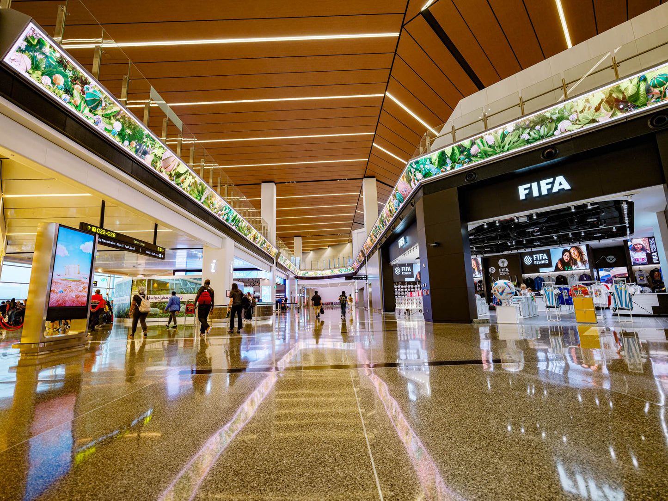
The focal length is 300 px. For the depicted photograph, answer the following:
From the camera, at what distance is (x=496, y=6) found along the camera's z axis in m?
8.73

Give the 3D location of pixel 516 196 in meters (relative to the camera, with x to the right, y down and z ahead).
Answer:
(5.88, -1.75, 9.66)

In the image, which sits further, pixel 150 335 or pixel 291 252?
pixel 291 252

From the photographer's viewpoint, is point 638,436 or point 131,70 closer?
point 638,436

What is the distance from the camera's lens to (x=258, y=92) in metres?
11.8

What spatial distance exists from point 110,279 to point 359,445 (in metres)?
28.3

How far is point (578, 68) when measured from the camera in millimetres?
7980

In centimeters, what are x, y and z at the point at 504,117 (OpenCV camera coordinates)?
(518, -405, 909)

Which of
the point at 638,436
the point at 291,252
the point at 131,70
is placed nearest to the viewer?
the point at 638,436

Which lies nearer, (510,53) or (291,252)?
(510,53)

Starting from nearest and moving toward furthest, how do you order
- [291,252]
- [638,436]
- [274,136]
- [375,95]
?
[638,436] → [375,95] → [274,136] → [291,252]

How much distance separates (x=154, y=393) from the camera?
2859 millimetres

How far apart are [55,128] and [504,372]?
27.6 feet

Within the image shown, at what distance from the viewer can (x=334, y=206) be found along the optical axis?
28125mm

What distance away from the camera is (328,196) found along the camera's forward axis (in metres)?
25.2

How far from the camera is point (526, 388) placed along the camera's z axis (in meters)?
2.64

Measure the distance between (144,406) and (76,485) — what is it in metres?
1.24

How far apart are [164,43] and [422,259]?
36.8 feet

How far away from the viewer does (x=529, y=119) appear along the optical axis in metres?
8.59

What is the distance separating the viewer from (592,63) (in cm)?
778

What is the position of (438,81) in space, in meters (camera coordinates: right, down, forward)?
(4.08, -6.59, 11.65)

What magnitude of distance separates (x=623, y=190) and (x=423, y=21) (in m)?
7.40

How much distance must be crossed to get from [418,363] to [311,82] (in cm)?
1114
